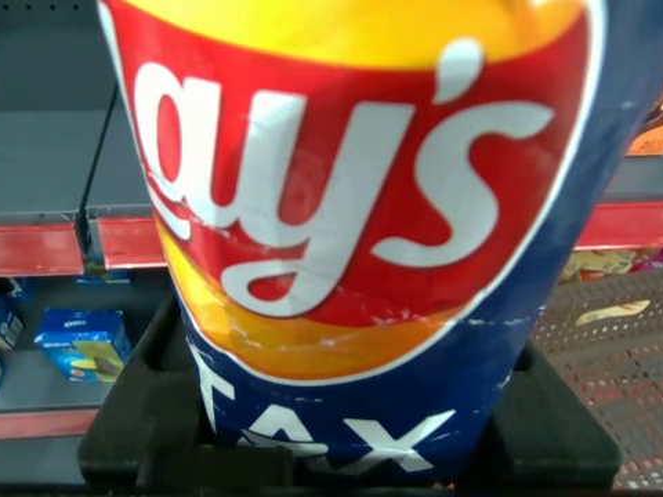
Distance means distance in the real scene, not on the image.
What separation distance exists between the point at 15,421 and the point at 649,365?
801 millimetres

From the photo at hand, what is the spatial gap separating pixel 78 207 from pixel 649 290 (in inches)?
20.02

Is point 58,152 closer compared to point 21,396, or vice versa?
point 58,152

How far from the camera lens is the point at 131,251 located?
1.093 feet

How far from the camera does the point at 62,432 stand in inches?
25.63

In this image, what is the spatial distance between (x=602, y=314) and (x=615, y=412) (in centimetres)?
9.1

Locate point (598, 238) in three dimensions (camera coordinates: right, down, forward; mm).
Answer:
(232, -9, 413)

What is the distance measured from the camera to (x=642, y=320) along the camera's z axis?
1.535 feet

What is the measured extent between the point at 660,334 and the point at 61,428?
2.569ft

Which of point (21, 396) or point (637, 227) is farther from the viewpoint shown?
point (21, 396)

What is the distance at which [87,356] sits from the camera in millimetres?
591

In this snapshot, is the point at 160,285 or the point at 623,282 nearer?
the point at 623,282

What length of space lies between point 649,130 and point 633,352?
221 mm

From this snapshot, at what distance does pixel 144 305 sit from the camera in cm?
71.0

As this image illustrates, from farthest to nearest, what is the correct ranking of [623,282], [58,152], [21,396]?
[21,396]
[623,282]
[58,152]

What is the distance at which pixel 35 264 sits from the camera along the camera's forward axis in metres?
0.33

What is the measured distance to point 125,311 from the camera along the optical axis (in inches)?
27.57

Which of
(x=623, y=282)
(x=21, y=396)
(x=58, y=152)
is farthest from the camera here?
(x=21, y=396)

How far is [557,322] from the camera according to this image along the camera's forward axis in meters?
0.45

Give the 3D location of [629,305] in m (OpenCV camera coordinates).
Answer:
(0.283, 0.055, 0.453)

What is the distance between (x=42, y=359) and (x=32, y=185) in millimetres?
441

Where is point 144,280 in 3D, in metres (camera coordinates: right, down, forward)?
(-0.320, 0.056, 0.743)

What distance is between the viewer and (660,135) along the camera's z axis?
403mm
